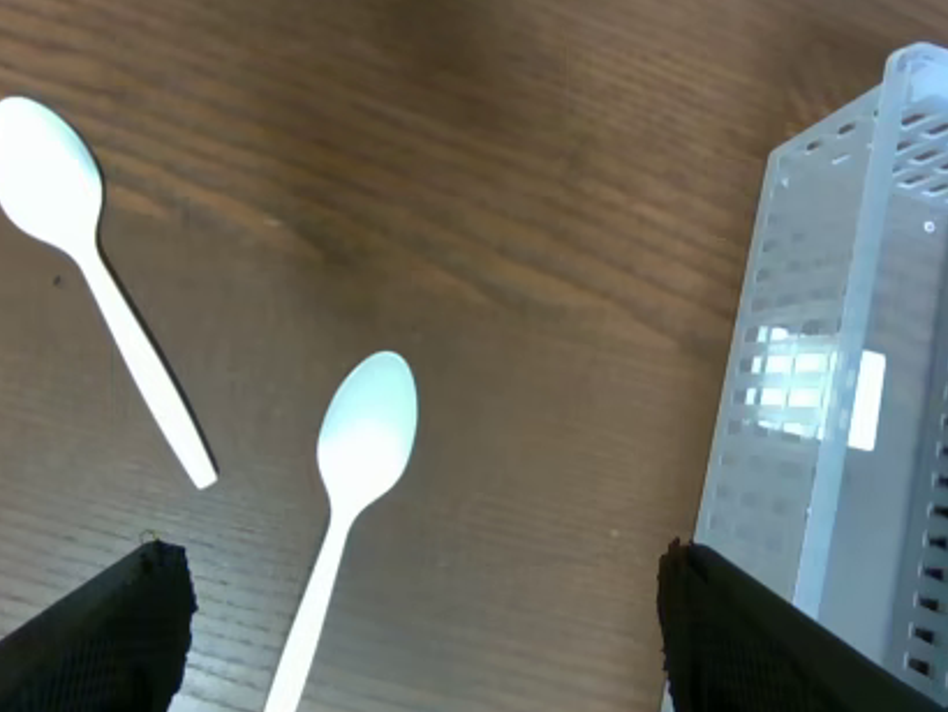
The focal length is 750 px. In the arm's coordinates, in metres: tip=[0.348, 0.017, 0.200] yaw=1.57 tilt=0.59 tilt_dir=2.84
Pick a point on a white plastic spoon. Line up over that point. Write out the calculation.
White plastic spoon: pixel (38, 162)
Spot straight below the gripper: (310, 457)
Gap right in the picture ≈ -0.108 m
Gap up in the picture ≈ 0.114 m
Picture right, in the arm's axes = (cos(yaw), sin(yaw)) = (cos(1.57), sin(1.57)) = (0.001, 1.000)
Picture up, in the arm's axes = (-sin(yaw), cos(yaw)) = (-1.000, 0.001)
Move = gap right × picture right + gap up × picture up = -0.108 × (0.001, 1.000) + 0.114 × (-1.000, 0.001) = (-0.114, -0.108) m
Target = tip + move = (0.348, 0.017) + (-0.114, -0.108) = (0.234, -0.091) m
Distance to move = √((-0.114)² + (-0.108)²) = 0.157 m
Already lined up (within 0.02 m)? 0.157 ≥ 0.02, so no
